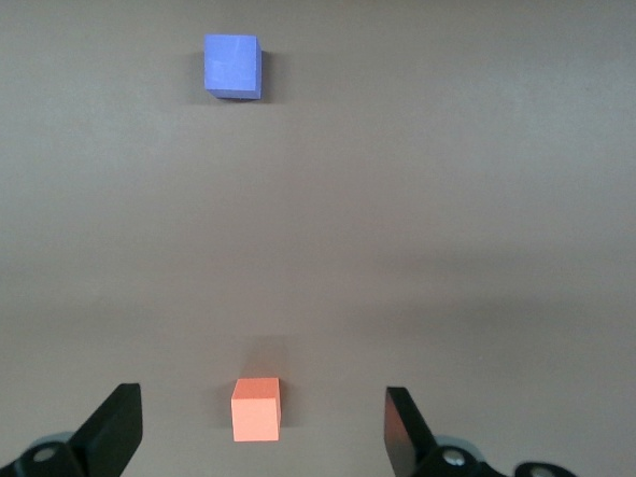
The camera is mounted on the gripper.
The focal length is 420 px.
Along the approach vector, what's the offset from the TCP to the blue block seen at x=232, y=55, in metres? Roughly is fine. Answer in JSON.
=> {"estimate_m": 0.34}
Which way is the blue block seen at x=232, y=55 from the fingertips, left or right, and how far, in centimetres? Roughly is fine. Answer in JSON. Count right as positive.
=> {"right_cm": -6}
